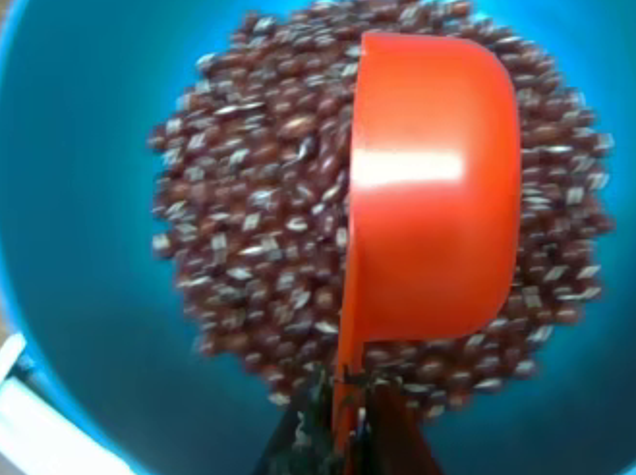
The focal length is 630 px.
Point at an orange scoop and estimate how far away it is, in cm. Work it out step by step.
Position in the image: (435, 122)
Edges: (350, 240), (514, 250)
Size in pixels = sqrt((514 - 350)**2 + (250 - 240)**2) = 164 px
Actual size ~ 2.8 cm
Depth = focal length * actual size / size in pixels = 630 * 2.8 / 164 = 10.8 cm
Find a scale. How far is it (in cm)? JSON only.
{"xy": [70, 466], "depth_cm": 20.0}
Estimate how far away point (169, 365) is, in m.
0.148
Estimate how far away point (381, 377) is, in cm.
15.7
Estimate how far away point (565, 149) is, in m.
0.173
